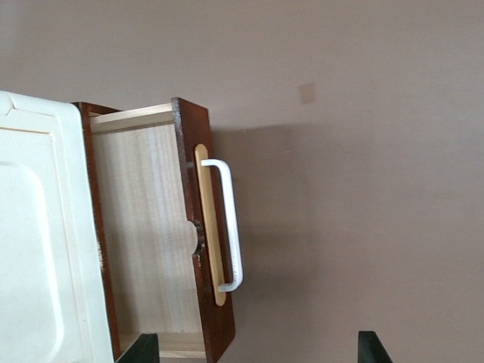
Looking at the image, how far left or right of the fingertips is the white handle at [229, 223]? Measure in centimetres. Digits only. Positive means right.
-5.1

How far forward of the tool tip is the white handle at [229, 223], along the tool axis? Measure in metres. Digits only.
0.262

